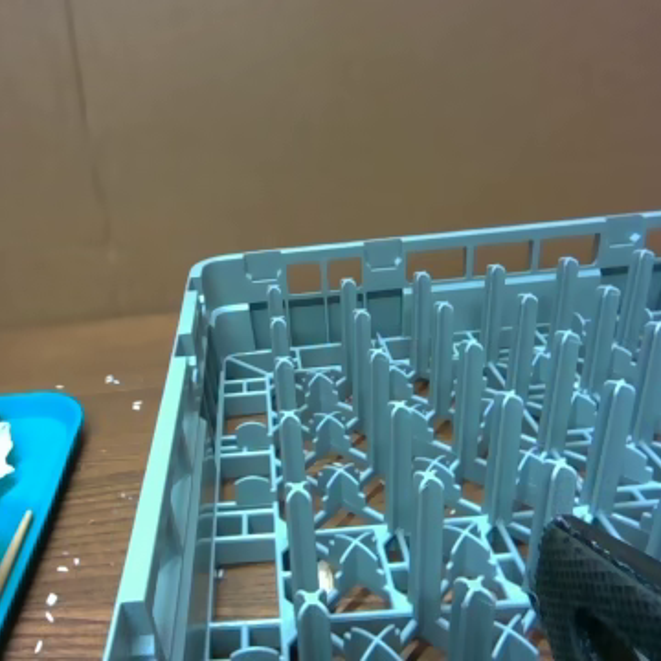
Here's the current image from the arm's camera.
How far to the side of the end effector does the tray at (467, 393) lie?
[a] left 12.0 cm [b] right 12.0 cm
b
how far is the tray at (467, 393) in front of gripper along the direction its pointing
[a] 21.9 cm [b] 84.9 cm [c] 11.1 cm [d] 43.1 cm
a
